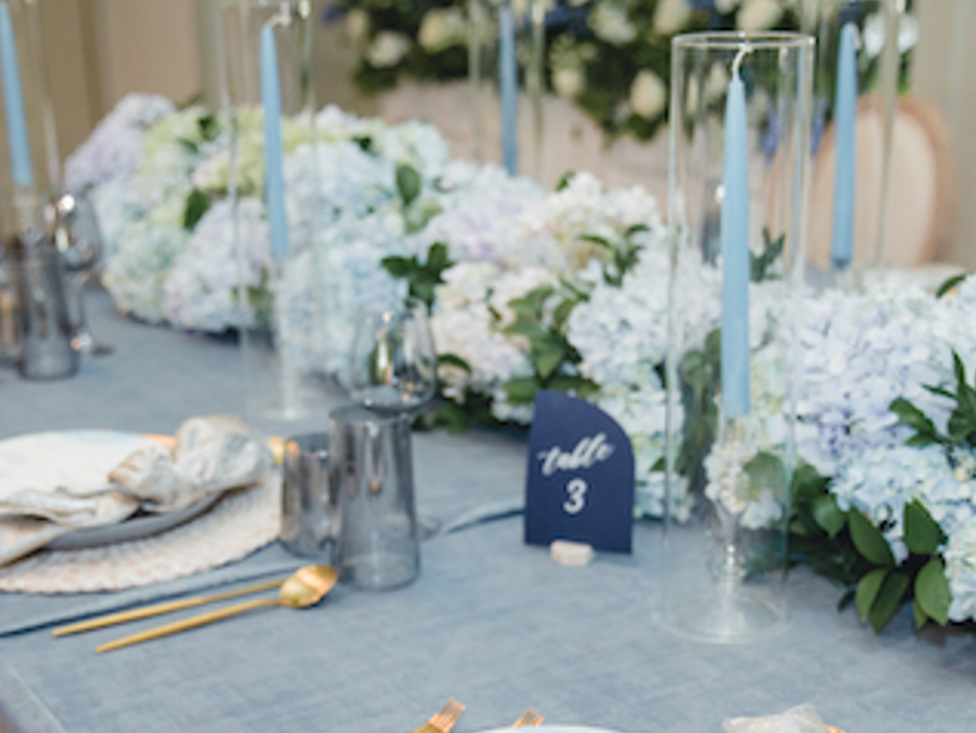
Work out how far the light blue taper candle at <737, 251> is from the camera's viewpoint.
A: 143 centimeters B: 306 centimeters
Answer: A
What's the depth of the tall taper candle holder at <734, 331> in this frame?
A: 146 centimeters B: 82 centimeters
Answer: A
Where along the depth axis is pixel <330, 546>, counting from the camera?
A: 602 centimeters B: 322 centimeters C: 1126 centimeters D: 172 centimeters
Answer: D
